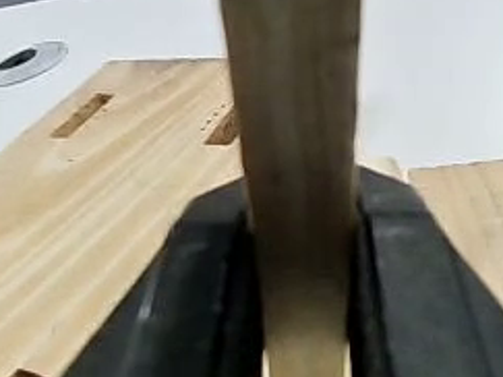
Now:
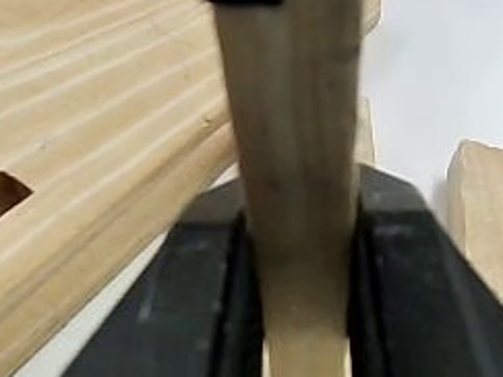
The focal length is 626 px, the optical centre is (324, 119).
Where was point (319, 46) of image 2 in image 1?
on the gripper
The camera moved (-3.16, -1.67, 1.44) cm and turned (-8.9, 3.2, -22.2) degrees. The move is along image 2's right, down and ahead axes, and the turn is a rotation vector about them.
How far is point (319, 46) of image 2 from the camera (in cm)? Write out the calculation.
Match in image 1: it moves with the camera, so can't triangulate
Depth ≈ 5.8 cm
